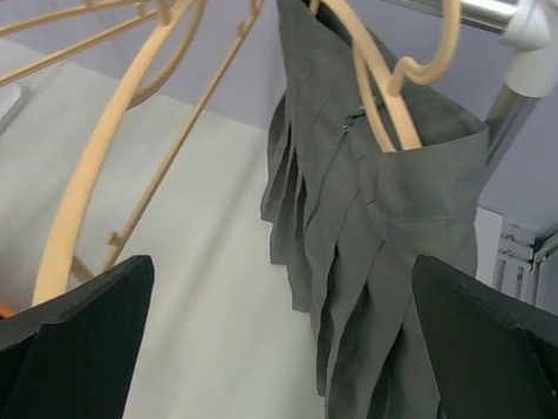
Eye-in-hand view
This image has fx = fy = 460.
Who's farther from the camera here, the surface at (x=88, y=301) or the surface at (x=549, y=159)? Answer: It would be the surface at (x=549, y=159).
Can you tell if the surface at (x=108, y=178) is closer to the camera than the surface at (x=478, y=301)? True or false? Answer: False.
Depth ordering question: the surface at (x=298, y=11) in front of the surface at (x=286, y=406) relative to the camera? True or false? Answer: True.
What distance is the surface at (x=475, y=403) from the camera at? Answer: 101 mm from the camera.
